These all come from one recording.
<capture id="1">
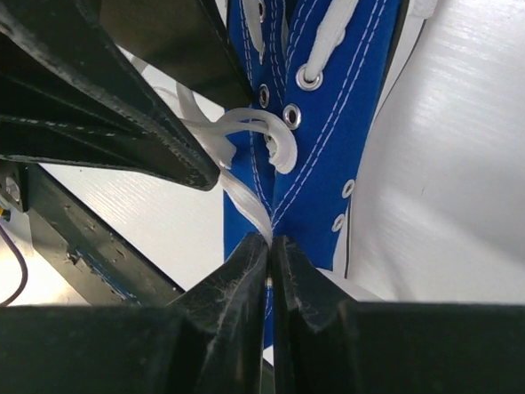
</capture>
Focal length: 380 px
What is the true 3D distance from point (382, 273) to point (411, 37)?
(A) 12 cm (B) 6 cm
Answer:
(A)
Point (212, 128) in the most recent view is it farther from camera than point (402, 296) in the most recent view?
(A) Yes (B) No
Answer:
(B)
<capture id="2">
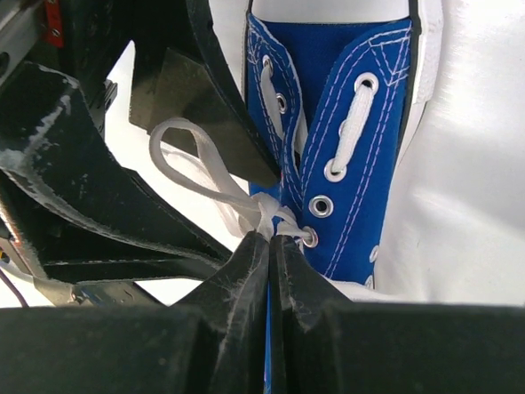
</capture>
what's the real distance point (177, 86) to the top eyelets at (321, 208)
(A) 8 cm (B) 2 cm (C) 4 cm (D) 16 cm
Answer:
(A)
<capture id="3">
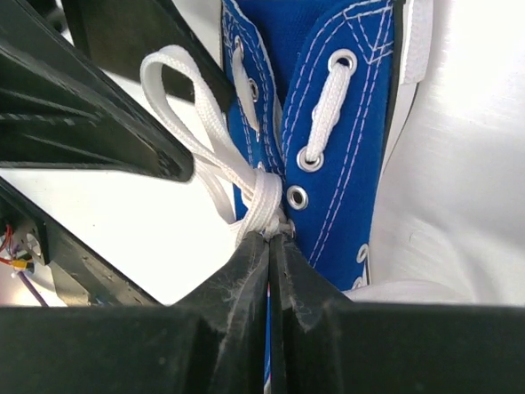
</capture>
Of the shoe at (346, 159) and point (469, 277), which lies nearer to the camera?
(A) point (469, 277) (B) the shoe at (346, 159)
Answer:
(B)
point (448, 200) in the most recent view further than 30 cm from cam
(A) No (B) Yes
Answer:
(A)
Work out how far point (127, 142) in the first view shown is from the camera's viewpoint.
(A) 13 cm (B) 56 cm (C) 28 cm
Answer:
(A)
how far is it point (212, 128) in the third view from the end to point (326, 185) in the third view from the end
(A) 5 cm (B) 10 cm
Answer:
(A)
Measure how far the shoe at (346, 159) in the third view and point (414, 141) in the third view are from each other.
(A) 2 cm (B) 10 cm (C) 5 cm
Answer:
(C)
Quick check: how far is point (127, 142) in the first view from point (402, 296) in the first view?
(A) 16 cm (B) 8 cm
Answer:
(A)
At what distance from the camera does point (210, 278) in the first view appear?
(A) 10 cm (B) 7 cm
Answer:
(A)
